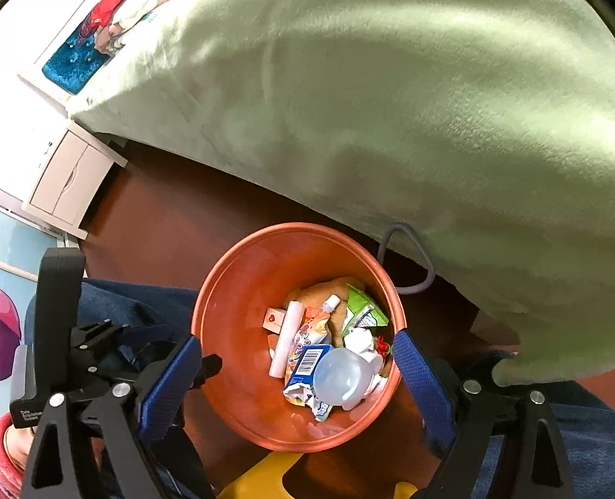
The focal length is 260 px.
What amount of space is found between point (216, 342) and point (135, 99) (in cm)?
36.8

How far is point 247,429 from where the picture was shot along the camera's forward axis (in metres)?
0.222

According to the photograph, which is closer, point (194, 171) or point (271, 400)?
point (271, 400)

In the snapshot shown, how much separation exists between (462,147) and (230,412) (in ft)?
0.998

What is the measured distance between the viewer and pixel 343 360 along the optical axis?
27.7cm

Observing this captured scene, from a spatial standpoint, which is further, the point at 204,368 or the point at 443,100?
the point at 204,368

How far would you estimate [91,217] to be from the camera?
121.2 cm

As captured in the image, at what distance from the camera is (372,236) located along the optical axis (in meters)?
0.269

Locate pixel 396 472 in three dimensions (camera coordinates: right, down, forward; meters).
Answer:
(0.180, 0.427, 0.345)

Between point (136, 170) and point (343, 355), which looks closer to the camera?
point (343, 355)

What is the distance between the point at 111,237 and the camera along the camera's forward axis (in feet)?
3.394

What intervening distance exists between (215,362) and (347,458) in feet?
1.355

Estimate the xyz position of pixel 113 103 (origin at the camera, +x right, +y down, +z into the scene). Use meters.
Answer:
(-0.369, -0.294, 0.340)

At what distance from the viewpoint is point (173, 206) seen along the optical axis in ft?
2.909

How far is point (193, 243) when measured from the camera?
0.774 meters

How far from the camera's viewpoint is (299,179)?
0.793 feet

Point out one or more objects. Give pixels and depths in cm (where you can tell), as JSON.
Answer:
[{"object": "white bedside cabinet", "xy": [68, 184]}, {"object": "green blanket", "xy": [401, 111], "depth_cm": 10.0}]

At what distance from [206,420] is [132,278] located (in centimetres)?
62.1
